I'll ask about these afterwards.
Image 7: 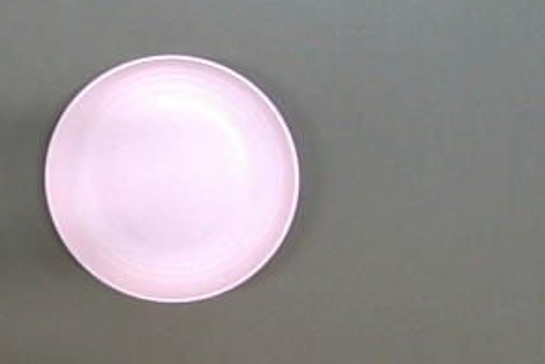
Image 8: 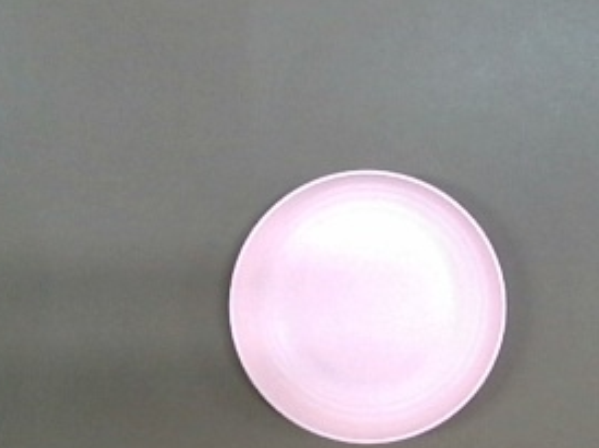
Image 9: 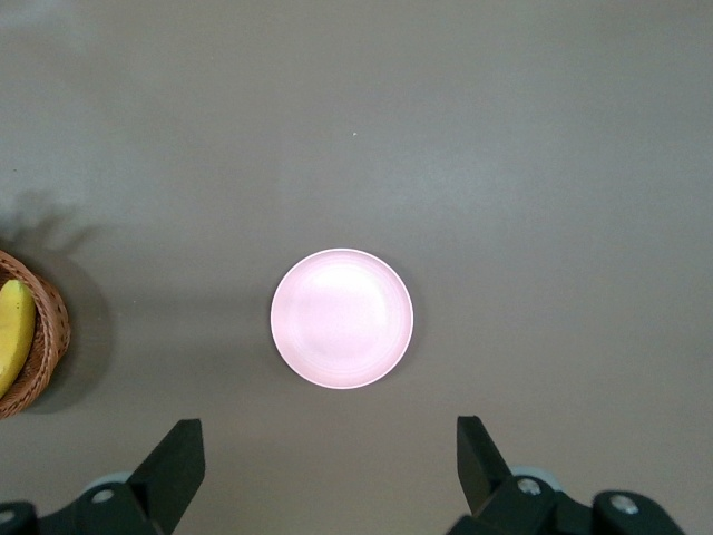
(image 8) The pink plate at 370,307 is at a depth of sixty-two centimetres.
